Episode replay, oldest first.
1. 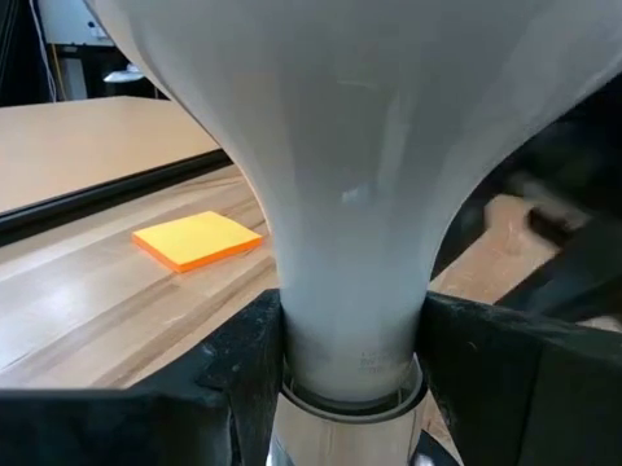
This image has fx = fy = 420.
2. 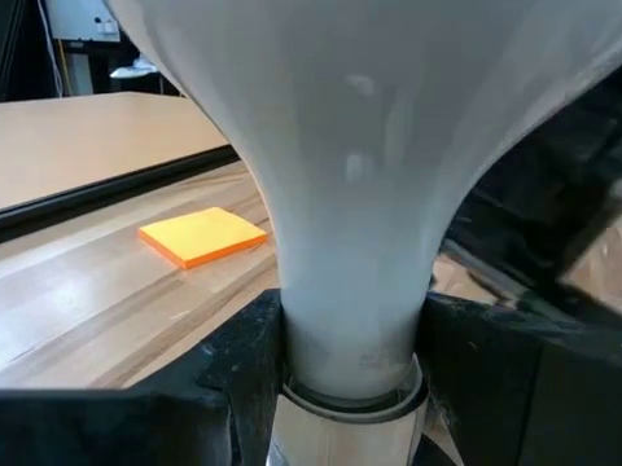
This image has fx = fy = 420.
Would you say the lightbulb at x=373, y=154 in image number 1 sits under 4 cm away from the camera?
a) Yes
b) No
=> b
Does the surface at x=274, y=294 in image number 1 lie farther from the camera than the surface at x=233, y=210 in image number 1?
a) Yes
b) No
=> b
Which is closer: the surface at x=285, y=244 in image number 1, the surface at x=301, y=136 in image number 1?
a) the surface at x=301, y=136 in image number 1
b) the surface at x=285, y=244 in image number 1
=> a
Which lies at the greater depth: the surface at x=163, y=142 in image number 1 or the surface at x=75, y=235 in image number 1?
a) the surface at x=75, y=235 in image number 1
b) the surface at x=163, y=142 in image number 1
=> b
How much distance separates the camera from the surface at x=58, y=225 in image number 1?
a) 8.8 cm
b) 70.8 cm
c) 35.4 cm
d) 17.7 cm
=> c
